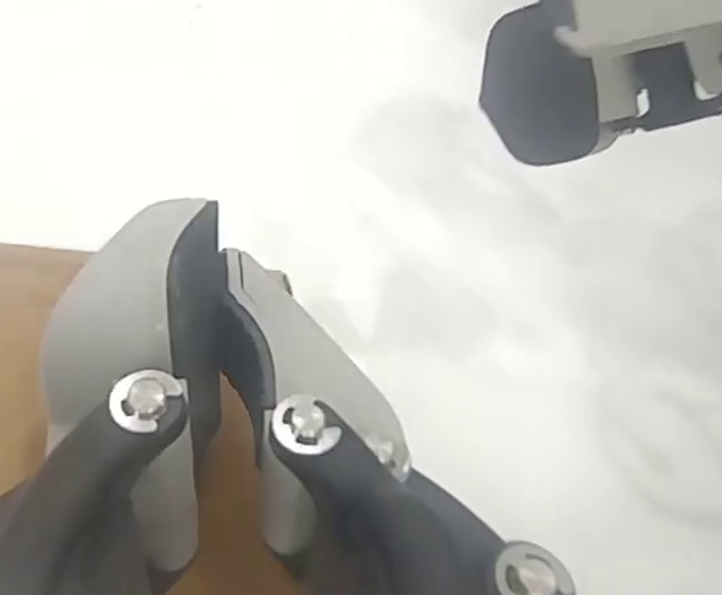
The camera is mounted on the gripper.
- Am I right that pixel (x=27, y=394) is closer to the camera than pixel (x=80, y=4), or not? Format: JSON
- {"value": true}
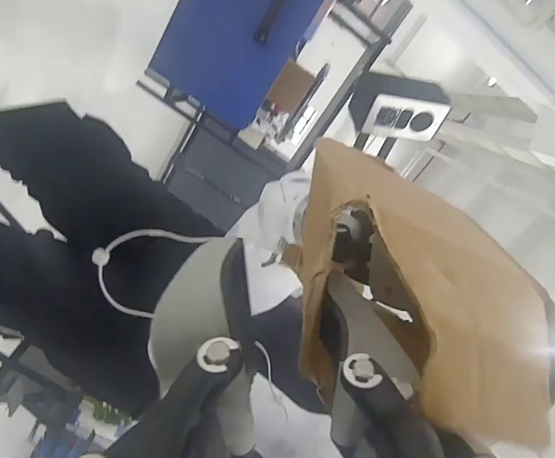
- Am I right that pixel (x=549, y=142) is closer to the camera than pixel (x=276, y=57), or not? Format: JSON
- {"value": false}
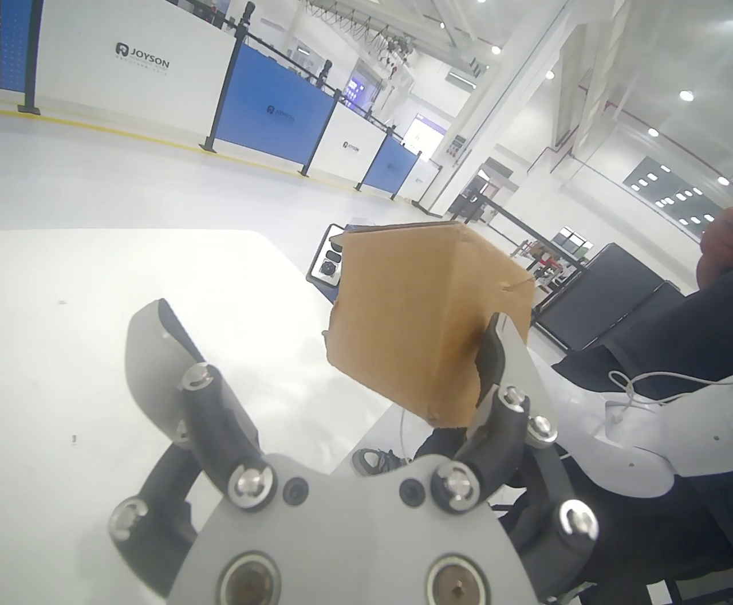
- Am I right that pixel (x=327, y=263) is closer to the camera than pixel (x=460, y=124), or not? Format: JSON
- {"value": true}
